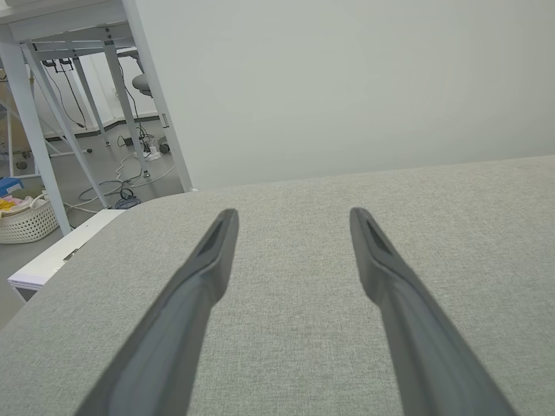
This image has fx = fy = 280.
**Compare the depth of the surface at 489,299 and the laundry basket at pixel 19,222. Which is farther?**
laundry basket at pixel 19,222

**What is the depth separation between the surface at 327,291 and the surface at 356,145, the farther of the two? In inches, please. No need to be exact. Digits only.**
17

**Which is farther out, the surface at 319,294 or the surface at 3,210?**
surface at 3,210

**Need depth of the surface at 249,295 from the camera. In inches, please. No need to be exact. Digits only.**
11

